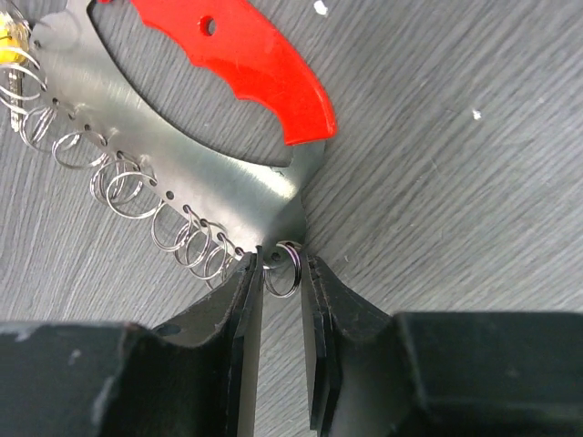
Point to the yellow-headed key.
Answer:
(5,51)

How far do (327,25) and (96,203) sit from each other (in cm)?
14.0

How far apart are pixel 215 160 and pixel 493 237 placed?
10.9 centimetres

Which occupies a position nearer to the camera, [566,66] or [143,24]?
[566,66]

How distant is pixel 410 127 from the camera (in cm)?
12.1

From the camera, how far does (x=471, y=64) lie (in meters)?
0.11

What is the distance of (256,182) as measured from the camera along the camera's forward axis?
0.14 metres

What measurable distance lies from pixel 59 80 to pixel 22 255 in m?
0.12

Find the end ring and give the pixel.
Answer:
[282,270]

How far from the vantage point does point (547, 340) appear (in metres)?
0.03

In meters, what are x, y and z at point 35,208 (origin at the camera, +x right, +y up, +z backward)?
(-0.144, 0.006, -0.198)

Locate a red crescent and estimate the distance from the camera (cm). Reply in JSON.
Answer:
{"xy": [246, 65], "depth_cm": 12.8}

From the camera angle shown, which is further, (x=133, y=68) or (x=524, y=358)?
(x=133, y=68)

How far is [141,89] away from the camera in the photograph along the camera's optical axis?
150 millimetres

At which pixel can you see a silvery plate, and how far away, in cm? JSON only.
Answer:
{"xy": [182, 136], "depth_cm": 14.9}

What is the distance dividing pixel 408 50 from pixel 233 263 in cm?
11.0

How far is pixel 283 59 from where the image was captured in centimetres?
12.3

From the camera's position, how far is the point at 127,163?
0.16 metres

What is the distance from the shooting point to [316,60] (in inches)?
4.88

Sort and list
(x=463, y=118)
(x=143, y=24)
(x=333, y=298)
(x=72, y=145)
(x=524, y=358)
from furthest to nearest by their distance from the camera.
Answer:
(x=72, y=145)
(x=143, y=24)
(x=463, y=118)
(x=333, y=298)
(x=524, y=358)

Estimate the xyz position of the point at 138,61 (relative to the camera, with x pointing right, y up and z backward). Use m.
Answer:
(-0.064, 0.066, -0.146)
